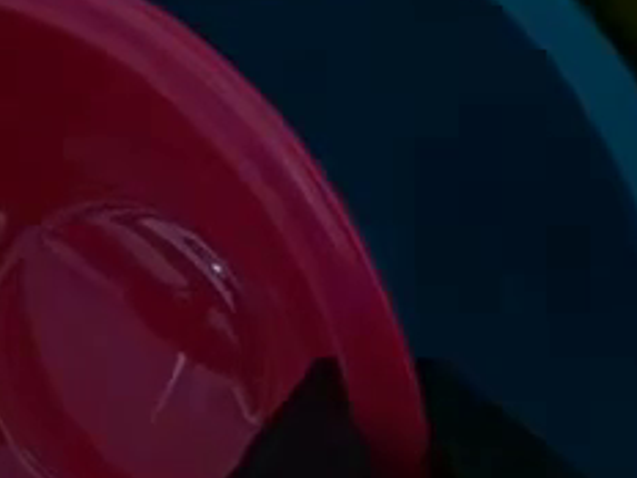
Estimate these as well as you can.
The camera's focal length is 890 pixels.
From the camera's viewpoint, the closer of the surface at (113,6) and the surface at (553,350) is the surface at (113,6).
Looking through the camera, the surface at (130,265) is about 128 millimetres away.
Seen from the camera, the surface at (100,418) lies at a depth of 132 millimetres.
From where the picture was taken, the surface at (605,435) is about 122 millimetres away.
